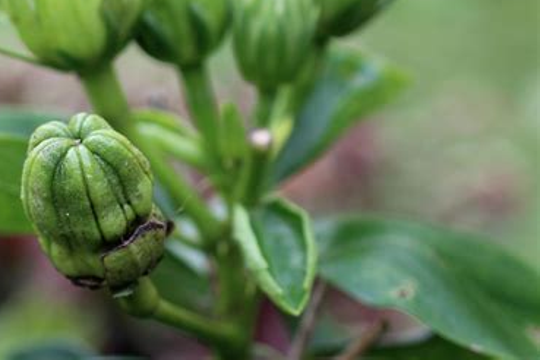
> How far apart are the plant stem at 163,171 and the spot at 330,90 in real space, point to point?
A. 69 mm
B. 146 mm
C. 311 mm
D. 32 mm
D
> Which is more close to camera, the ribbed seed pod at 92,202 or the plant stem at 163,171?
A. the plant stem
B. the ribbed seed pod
B
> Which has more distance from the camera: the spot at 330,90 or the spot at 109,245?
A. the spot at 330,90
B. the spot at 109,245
A
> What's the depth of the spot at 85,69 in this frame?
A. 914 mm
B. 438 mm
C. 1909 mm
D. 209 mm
D
